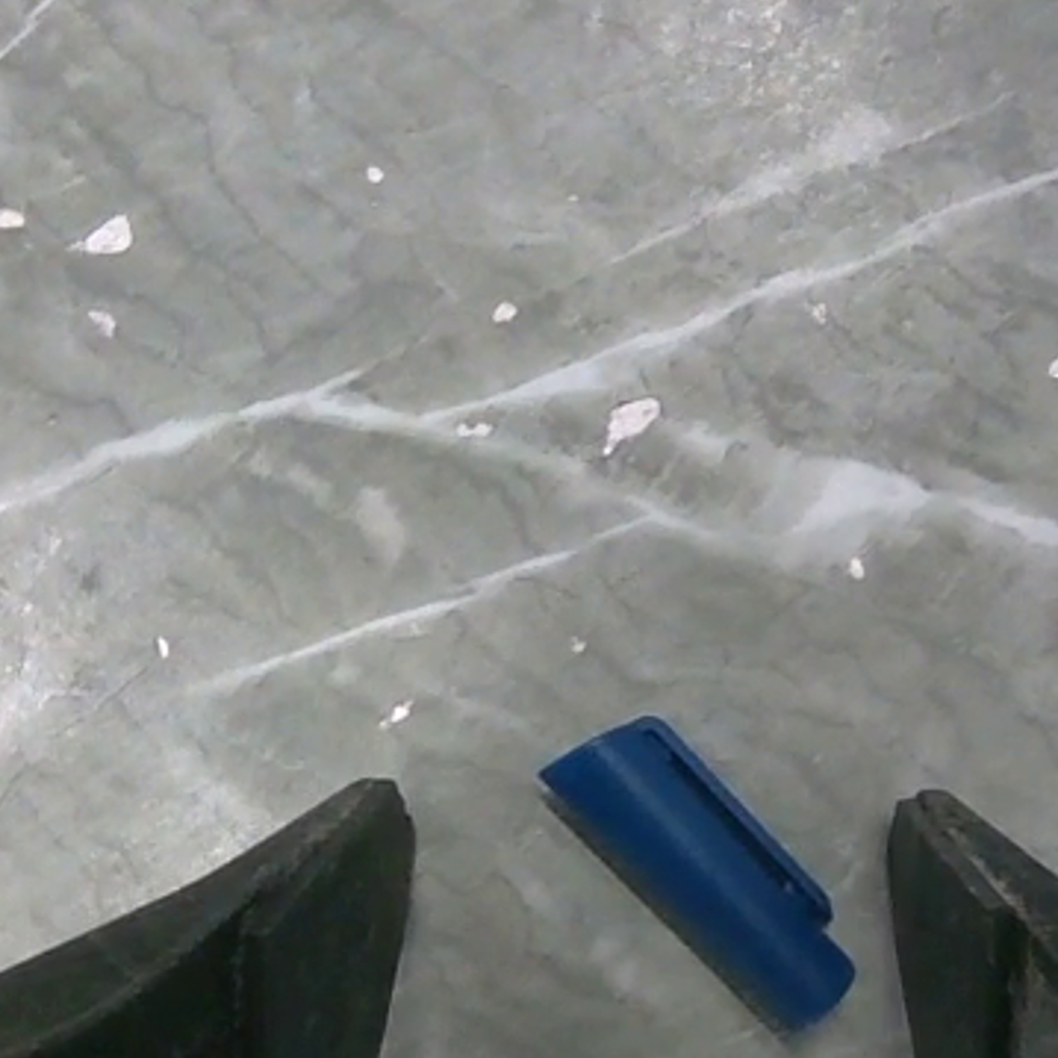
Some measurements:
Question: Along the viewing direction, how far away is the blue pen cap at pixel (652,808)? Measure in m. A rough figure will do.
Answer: 0.14 m.

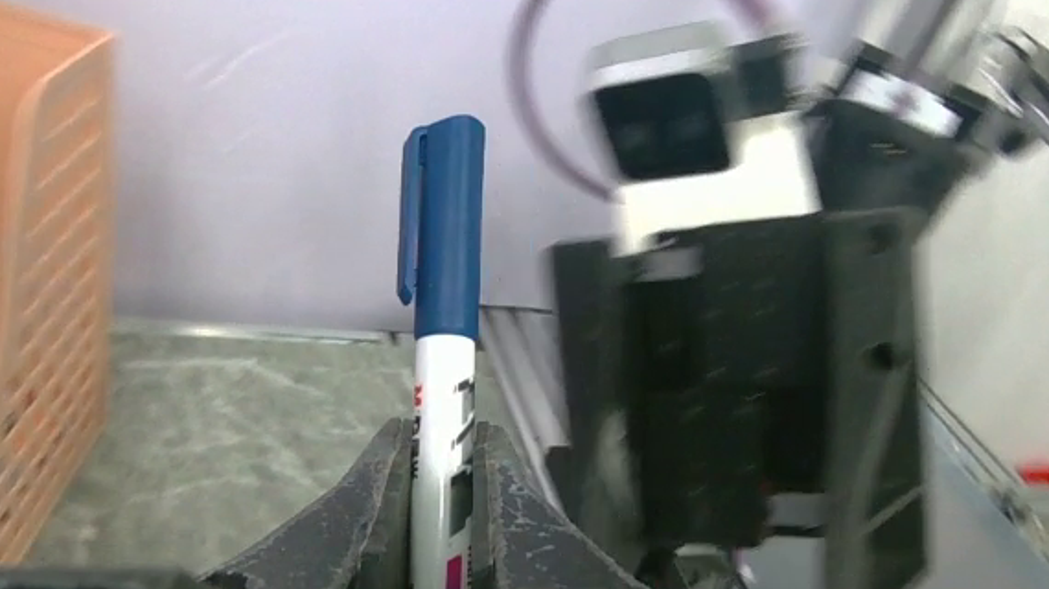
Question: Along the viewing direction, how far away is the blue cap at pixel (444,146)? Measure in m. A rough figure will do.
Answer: 0.14 m.

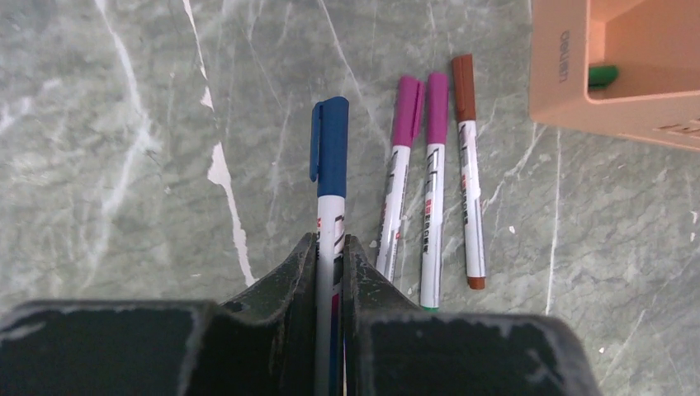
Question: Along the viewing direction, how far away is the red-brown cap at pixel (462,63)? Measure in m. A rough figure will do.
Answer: 0.21 m.

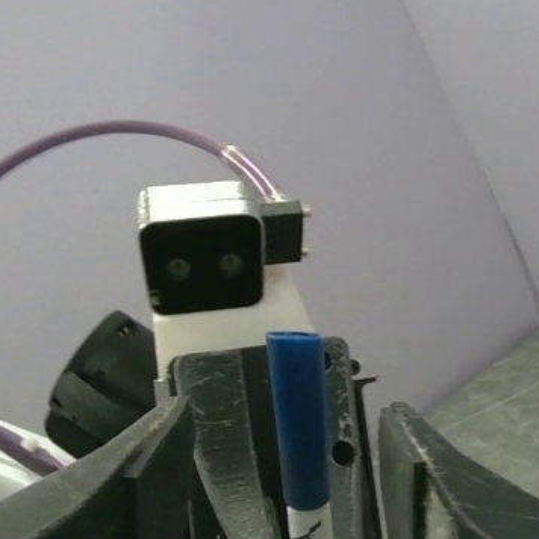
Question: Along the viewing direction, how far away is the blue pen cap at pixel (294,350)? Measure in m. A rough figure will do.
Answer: 0.14 m.

